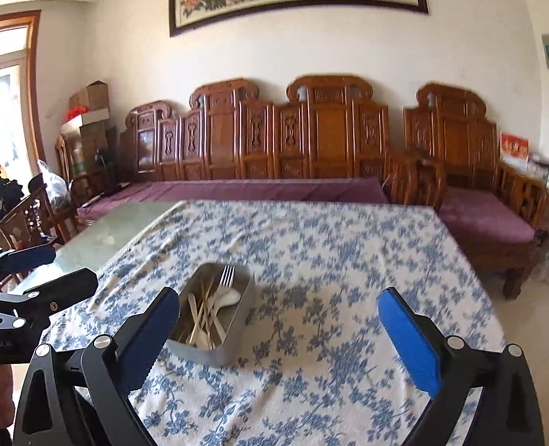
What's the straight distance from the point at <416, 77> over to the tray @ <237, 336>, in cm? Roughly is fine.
163 centimetres
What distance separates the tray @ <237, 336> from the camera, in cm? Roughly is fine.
38 centimetres
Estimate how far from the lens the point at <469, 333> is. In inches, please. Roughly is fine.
12 inches
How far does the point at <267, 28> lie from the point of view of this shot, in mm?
1231 millimetres
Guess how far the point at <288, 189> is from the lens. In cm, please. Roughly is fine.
133 centimetres
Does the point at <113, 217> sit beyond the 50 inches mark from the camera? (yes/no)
No
